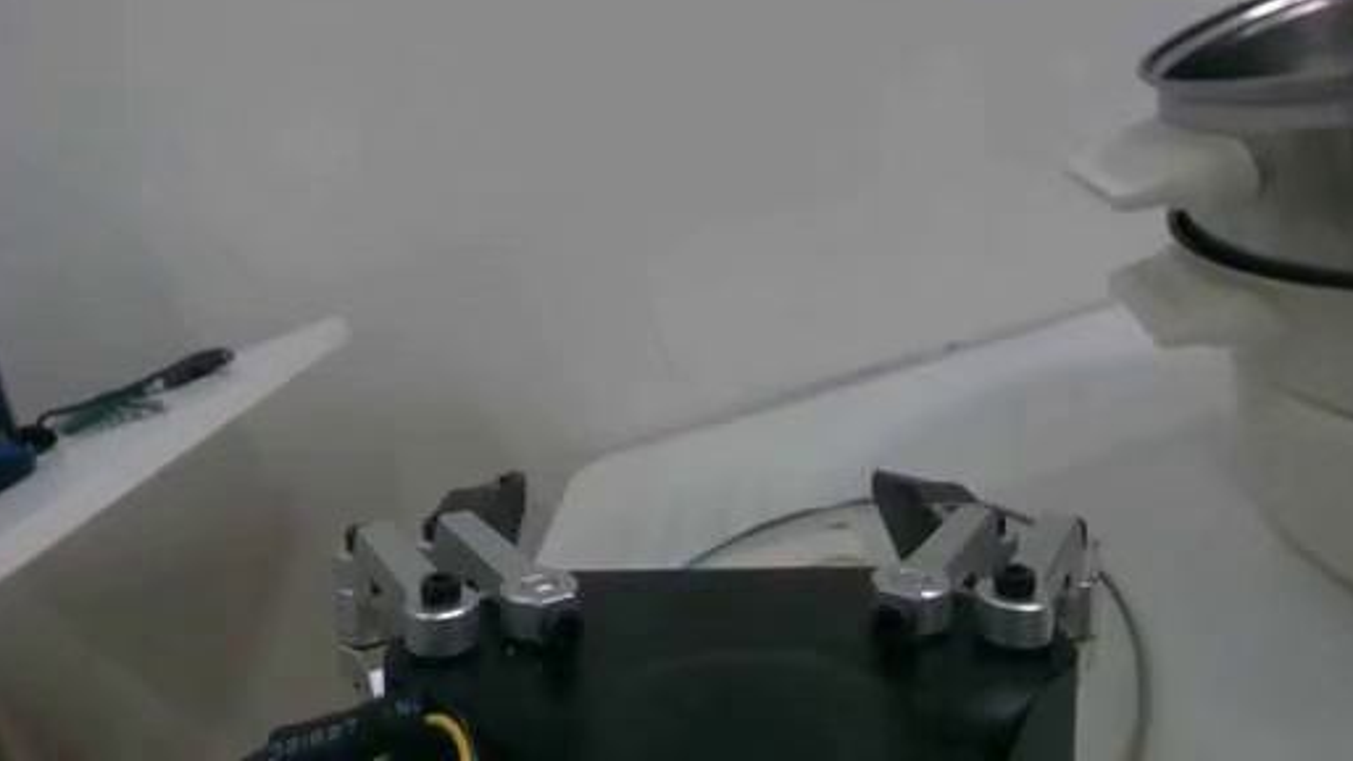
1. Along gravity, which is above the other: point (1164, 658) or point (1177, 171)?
point (1177, 171)
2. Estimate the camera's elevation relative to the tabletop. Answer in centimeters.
approximately 28.1cm
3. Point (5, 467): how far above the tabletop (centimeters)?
approximately 22.1cm
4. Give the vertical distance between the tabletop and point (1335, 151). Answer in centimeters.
approximately 18.8cm
